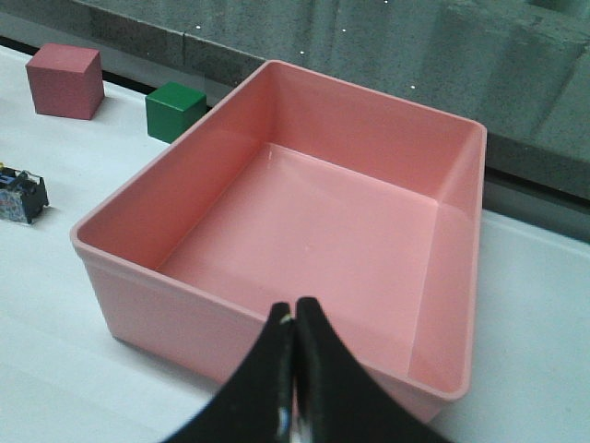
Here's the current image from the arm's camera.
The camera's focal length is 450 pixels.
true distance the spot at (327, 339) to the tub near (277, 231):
343 millimetres
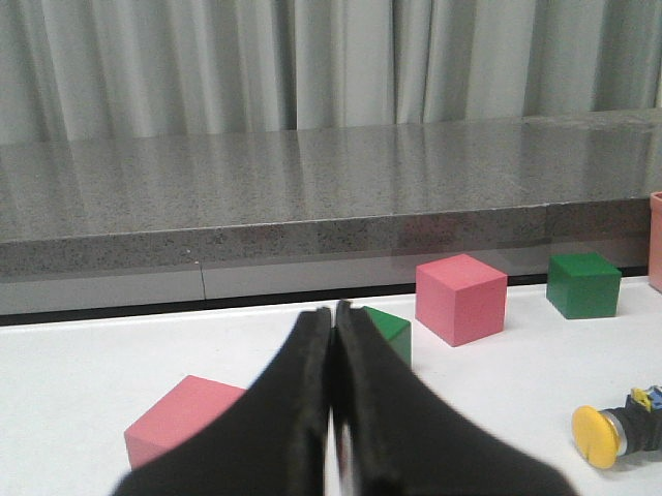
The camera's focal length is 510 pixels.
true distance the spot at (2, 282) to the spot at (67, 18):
701 millimetres
